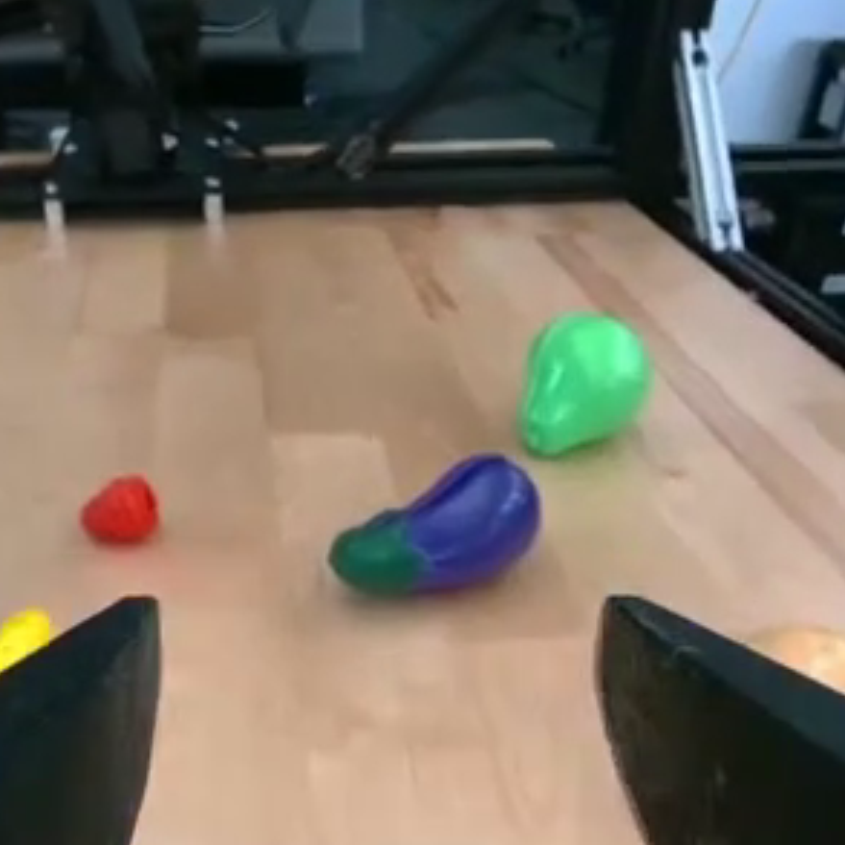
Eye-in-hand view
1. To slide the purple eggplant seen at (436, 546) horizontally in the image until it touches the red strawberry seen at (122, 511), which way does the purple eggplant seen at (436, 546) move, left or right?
Left.
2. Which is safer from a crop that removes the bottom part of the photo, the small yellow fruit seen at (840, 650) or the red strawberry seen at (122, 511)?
The red strawberry.
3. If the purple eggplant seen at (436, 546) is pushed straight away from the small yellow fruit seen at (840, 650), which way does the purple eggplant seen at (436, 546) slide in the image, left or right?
Left.
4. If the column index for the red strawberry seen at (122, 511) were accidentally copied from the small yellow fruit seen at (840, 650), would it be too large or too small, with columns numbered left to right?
Too large.
